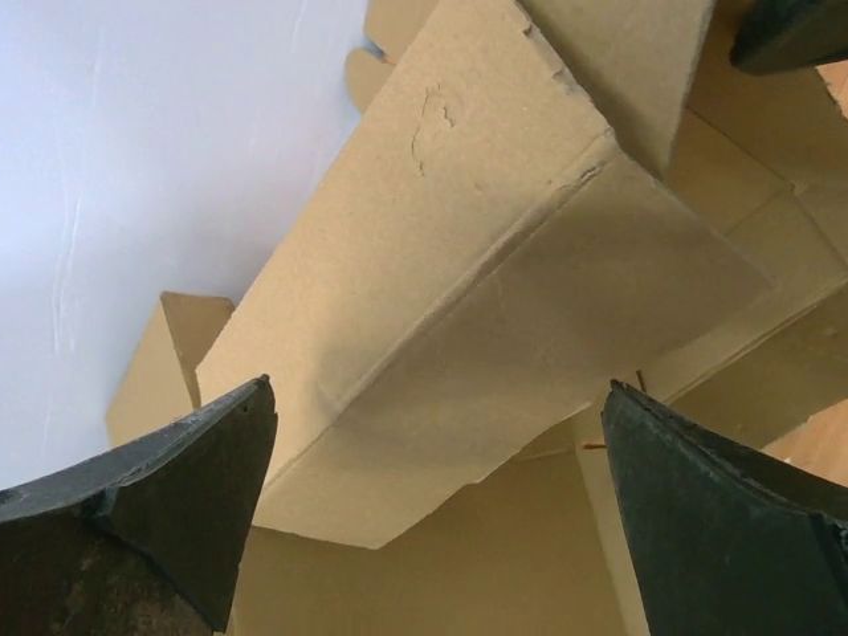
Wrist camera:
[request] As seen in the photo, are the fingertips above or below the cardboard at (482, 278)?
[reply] below
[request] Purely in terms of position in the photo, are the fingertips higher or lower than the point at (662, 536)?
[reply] higher
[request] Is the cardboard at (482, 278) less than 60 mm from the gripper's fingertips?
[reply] yes
